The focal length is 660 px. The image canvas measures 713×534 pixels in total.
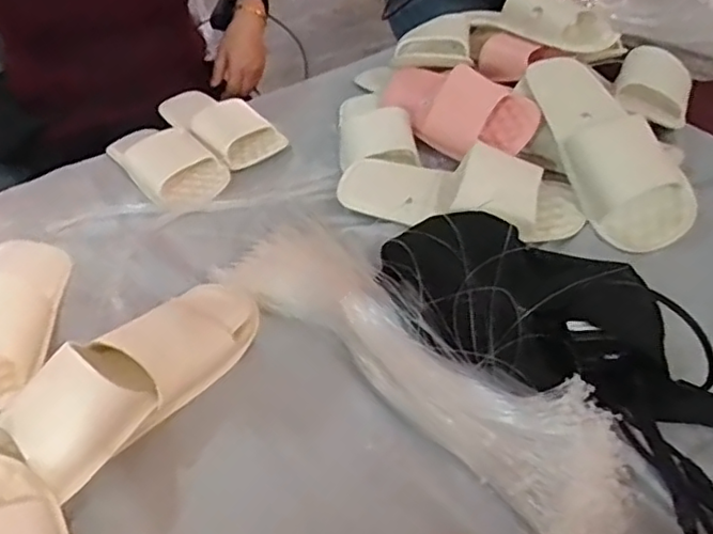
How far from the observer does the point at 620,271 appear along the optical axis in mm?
592

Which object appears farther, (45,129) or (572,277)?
(45,129)

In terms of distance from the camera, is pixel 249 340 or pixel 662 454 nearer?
pixel 662 454

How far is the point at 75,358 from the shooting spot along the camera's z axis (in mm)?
542

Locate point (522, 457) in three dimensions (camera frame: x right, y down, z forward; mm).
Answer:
(123, 142, 490)

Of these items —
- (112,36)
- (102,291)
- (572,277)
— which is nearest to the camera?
(572,277)

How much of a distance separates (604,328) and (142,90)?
86.2 centimetres

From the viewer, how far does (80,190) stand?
86.2 centimetres

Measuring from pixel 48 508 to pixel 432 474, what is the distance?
0.284m

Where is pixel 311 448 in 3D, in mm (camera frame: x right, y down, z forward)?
(-37, 149, 546)

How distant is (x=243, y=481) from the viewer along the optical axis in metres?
0.536

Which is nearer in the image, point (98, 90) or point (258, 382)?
point (258, 382)

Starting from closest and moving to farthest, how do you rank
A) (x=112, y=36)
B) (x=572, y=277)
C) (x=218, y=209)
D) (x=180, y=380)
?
(x=180, y=380)
(x=572, y=277)
(x=218, y=209)
(x=112, y=36)

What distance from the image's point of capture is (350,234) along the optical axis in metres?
0.751

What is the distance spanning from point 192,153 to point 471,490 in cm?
56.6

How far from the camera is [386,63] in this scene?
38.66 inches

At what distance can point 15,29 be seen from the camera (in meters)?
1.024

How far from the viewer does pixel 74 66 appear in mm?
1073

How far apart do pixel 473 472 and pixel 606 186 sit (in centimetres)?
37.0

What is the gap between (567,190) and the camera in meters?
0.751

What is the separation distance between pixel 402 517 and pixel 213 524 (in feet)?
0.479

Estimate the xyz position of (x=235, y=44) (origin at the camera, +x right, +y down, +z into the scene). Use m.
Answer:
(-0.193, -0.357, 1.061)

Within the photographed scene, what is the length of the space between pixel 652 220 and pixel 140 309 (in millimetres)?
546
